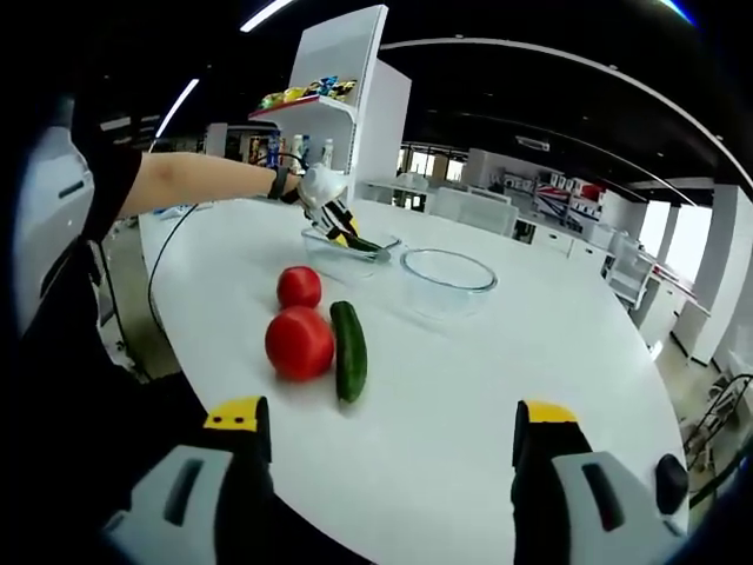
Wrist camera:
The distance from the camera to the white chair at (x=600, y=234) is 172.0 centimetres.
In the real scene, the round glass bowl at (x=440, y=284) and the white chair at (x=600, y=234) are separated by 242.2 centimetres, point to point.
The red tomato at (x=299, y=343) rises 6.8 centimetres from the table.
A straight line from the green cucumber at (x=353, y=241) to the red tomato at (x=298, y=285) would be 23.5 centimetres long.
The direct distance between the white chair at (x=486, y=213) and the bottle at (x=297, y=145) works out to 99.5 centimetres.
